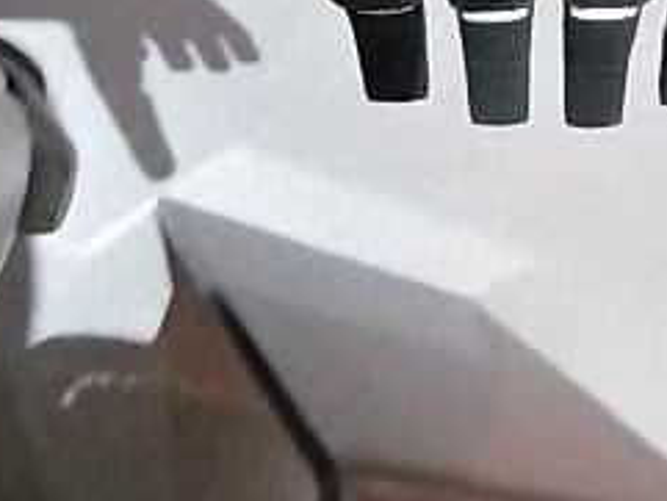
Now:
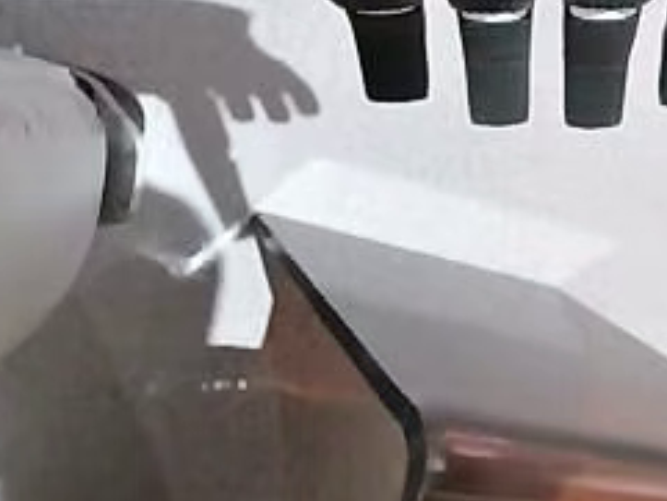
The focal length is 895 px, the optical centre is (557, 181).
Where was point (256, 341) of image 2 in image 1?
[149, 334]
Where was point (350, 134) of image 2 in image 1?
[275, 123]
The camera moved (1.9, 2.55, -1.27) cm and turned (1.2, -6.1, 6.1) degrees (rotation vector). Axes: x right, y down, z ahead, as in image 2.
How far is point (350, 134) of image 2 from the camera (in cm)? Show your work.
Match in image 1: (275, 123)
Lens distortion: small
Without the rotation = (275, 123) rotated by (-1.2, 6.1, -6.1) degrees = (373, 168)
Parallax in y = 168 - 134 = 34 px
Pixels from centre = 168 - 181 = -13 px
Depth = (focal length × move down - pixels from centre × move ahead) / parallax = (895 × 2.55 - (-13) × (-1.27)) / 34 = (2282.25 - 16.51) / 34 = 2265.74 / 34 = 66.6 cm
